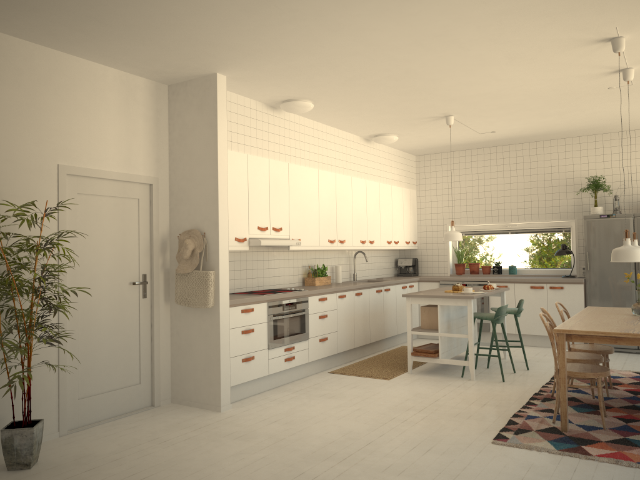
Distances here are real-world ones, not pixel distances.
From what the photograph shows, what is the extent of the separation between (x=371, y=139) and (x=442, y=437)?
184 inches

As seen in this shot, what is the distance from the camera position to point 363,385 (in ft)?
18.1

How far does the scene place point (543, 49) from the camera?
14.3ft

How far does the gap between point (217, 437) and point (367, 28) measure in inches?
123

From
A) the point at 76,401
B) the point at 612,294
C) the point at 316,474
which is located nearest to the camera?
the point at 316,474

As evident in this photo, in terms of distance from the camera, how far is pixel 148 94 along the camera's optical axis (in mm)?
4917

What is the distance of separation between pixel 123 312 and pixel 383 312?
3741 millimetres

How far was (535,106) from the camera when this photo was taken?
6.10m

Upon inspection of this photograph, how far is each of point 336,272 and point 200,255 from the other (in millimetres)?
2814

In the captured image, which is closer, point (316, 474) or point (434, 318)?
point (316, 474)

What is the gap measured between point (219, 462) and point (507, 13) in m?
3.49

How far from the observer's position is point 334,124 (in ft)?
22.2

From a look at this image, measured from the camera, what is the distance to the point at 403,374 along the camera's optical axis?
236 inches

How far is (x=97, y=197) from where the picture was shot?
4489mm

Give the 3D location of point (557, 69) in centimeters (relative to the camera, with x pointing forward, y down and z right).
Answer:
(484, -146, 208)

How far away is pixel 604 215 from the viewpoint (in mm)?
7123

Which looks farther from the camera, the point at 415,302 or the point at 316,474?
the point at 415,302

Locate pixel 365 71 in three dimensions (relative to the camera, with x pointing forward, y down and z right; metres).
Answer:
(4.82, -1.43, 0.40)

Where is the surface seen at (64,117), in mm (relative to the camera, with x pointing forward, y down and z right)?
(4232, -902, -1950)

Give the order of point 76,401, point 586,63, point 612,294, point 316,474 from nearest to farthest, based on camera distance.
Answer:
1. point 316,474
2. point 76,401
3. point 586,63
4. point 612,294

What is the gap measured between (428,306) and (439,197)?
3178 millimetres

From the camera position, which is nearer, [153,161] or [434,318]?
[153,161]

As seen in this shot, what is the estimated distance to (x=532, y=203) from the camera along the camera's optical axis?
319 inches
